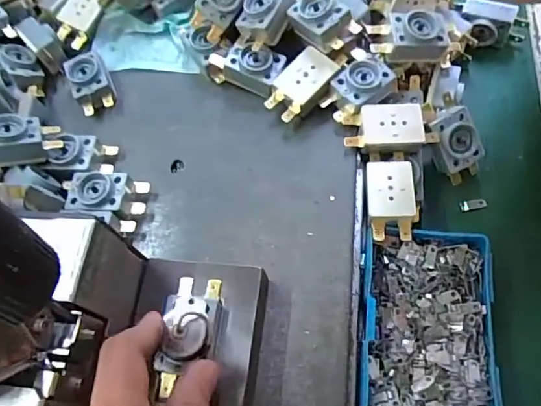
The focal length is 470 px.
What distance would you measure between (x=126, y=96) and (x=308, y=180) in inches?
6.09

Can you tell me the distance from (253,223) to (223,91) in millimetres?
107

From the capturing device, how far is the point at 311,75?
1.010 ft

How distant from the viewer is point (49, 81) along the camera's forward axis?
36.5cm

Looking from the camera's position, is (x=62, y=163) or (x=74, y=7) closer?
(x=62, y=163)

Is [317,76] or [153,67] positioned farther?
[153,67]

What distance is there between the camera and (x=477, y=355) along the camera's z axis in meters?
0.26

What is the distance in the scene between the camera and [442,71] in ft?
1.08

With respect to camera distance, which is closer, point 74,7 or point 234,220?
point 234,220

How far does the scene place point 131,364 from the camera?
18.8 cm

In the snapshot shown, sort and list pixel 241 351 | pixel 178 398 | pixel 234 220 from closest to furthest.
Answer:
pixel 178 398
pixel 241 351
pixel 234 220

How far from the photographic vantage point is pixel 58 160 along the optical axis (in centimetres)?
31.2

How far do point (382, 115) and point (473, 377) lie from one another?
162 millimetres

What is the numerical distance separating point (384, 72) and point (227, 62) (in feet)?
0.35

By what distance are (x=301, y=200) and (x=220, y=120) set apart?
0.286 feet

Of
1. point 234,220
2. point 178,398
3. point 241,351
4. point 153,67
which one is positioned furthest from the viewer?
point 153,67

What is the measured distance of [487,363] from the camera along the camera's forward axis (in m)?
0.26

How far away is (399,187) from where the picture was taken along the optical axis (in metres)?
0.28

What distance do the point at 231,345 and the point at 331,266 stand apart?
2.94 inches

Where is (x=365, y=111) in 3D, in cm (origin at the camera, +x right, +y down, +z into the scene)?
(6.0, -5.8, 30.0)

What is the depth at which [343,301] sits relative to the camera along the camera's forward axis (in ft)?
0.87

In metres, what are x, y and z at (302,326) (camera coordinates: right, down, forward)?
(0.018, 0.069, 0.264)

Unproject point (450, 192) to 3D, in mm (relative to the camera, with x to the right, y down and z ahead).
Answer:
(122, -7, 320)
